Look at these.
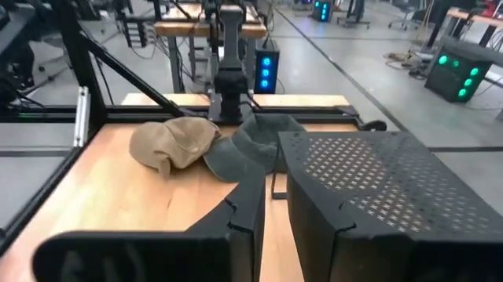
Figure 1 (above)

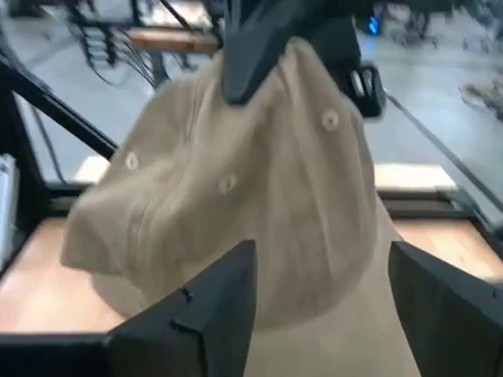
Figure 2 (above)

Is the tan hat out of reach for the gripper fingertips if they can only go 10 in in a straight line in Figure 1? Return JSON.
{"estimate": true}
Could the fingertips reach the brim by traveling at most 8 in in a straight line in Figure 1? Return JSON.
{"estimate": false}
